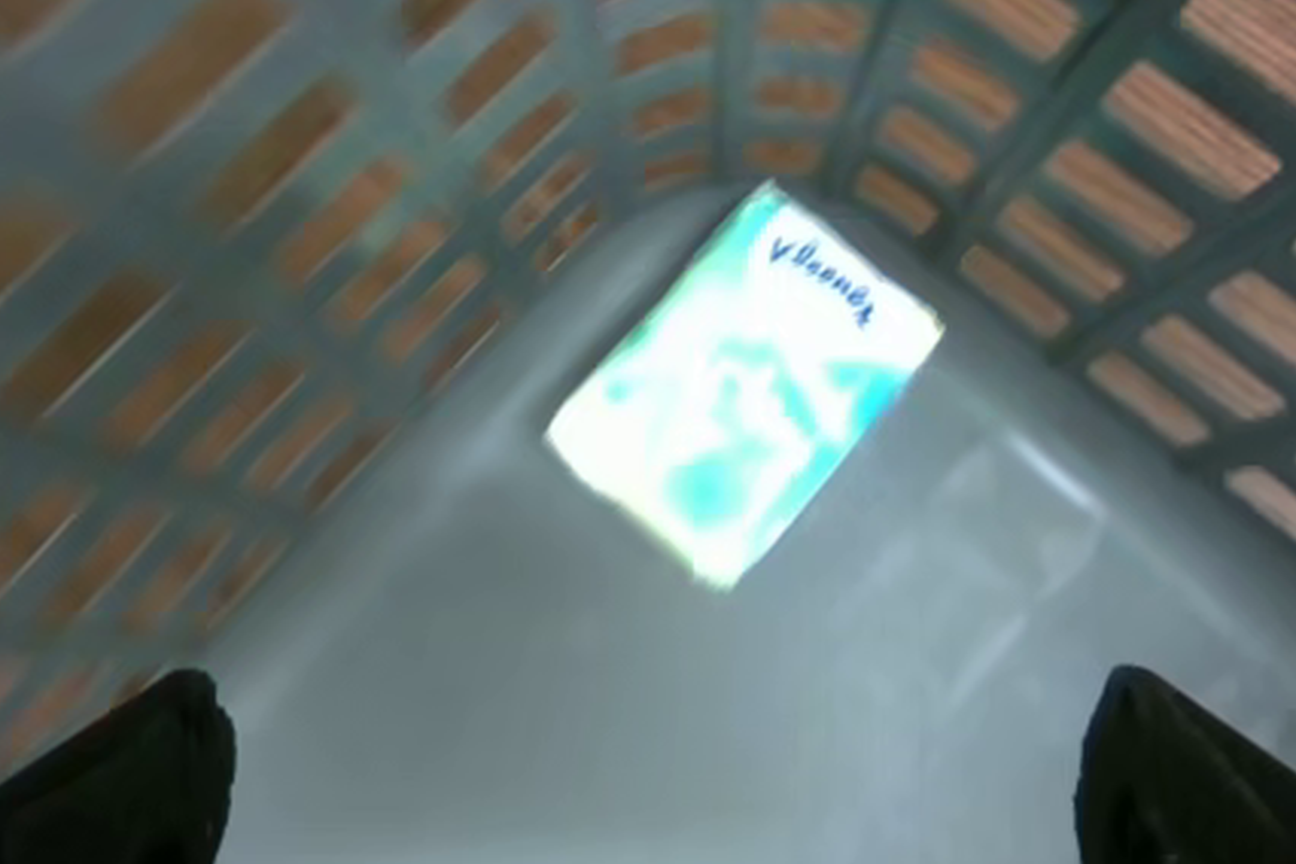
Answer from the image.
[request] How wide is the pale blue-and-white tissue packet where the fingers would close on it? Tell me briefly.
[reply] For the pale blue-and-white tissue packet, the width is 5.2cm.
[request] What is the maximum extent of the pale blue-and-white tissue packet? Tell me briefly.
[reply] Measured end to end, the pale blue-and-white tissue packet is approximately 7.6cm.
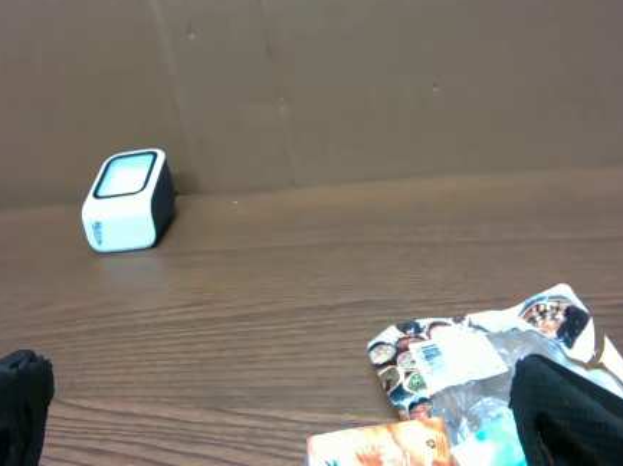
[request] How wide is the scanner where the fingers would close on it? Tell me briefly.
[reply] For the scanner, the width is 11.6cm.
